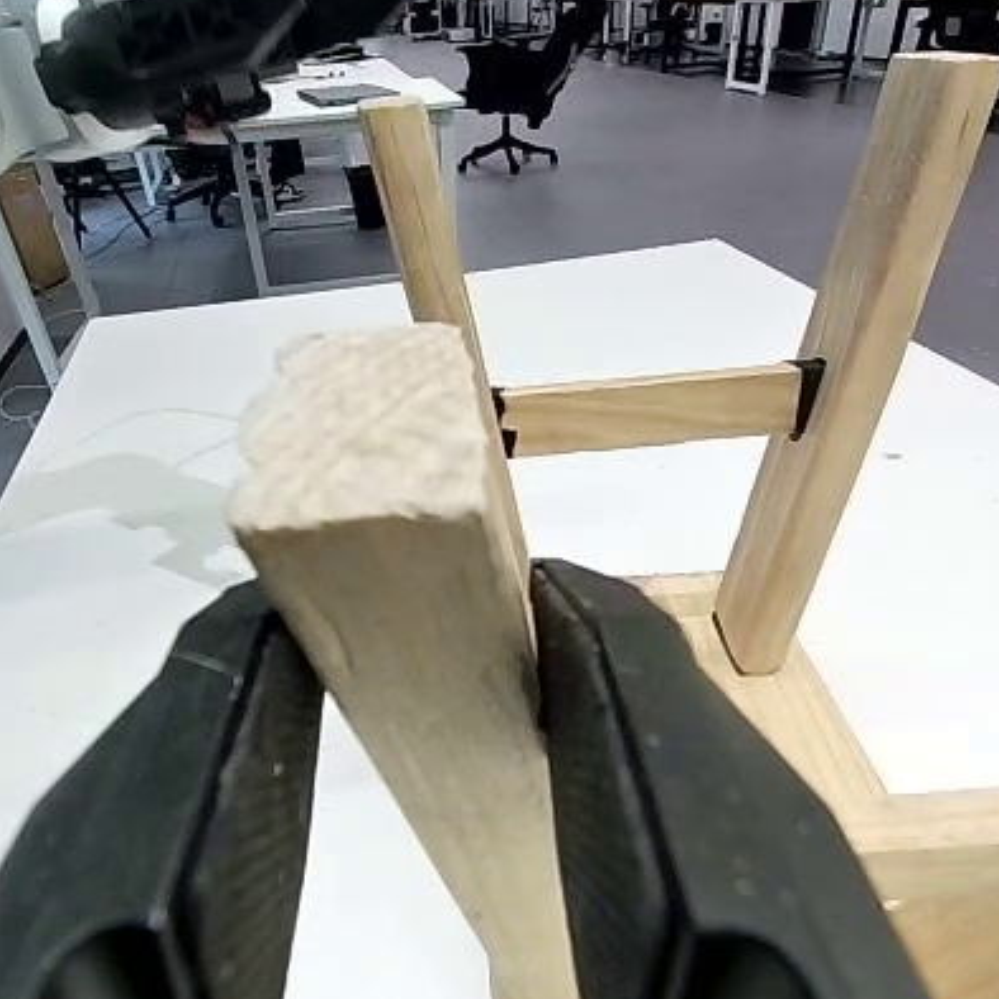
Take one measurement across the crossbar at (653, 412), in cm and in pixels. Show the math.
Actual span ~ 1.8 cm
Opposite edges: (650, 376), (656, 444)
Span in the image = sqrt((656 - 650)**2 + (444 - 376)**2) = 68 px
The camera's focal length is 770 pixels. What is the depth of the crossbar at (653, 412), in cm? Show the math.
Distance from the camera = focal length * actual span / span in the image = 770 * 1.8 / 68 = 20.4 cm
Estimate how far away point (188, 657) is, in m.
0.075
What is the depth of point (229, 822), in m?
0.061
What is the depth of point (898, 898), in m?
0.129
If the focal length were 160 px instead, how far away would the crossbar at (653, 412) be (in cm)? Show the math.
Distance from the camera = focal length * actual span / span in the image = 160 * 1.8 / 68 = 4.2 cm
